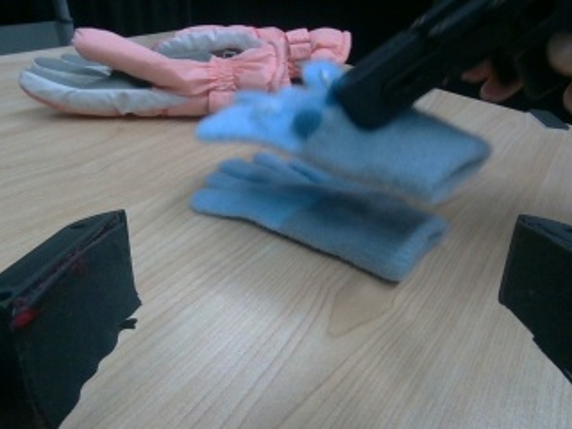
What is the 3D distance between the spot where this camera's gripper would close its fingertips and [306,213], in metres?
0.091

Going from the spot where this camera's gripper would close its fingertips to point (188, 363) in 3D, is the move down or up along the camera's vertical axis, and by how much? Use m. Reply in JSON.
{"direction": "down", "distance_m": 0.047}

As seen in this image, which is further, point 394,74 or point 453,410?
point 394,74

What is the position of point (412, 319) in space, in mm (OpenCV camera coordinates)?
(54, 45, 168)

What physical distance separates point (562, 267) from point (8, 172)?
27.6 centimetres

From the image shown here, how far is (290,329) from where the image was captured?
157mm

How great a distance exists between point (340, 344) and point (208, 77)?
226mm

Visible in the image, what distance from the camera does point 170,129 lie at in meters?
0.300

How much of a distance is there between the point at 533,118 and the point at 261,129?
346 millimetres

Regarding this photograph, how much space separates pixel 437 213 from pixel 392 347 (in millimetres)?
110

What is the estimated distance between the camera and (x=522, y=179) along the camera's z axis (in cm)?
28.3

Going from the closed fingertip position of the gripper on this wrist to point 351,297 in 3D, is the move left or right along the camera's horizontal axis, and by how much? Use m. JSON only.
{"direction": "right", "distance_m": 0.021}

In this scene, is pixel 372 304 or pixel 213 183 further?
pixel 213 183

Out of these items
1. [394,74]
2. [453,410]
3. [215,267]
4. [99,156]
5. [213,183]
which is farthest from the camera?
[99,156]

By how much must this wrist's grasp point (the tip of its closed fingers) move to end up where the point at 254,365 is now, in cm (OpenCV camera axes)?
(-2.0, 4.8, 2.9)

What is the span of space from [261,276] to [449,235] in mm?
112

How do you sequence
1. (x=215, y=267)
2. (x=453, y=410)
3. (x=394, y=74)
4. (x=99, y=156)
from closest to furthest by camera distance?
(x=453, y=410) < (x=394, y=74) < (x=215, y=267) < (x=99, y=156)

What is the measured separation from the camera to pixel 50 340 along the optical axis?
6.2 centimetres

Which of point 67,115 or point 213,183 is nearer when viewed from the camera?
point 213,183

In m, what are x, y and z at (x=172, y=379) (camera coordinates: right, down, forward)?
(-0.040, 0.058, 0.135)

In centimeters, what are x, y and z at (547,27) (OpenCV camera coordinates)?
(9.2, -6.5, 13.6)

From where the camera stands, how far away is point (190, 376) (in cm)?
13.7

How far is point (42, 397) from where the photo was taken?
60 millimetres

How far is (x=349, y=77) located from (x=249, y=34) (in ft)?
0.798

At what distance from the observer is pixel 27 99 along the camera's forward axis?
0.328 metres

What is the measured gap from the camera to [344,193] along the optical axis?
221mm

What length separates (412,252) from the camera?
0.186 metres
